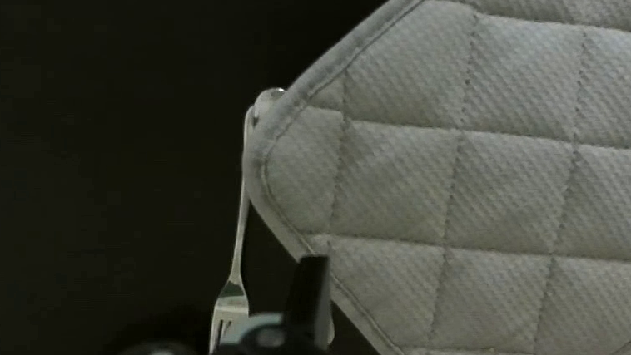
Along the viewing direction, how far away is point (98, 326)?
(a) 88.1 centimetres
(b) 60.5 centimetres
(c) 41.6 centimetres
(c)
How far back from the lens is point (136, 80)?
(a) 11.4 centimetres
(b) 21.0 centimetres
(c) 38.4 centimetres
(c)
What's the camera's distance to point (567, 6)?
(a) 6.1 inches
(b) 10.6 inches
(b)
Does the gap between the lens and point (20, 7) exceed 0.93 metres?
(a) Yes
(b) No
(b)
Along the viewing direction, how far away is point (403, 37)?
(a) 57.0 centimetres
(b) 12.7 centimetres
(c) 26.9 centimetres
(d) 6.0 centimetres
(c)
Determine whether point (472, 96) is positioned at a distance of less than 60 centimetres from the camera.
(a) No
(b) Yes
(b)
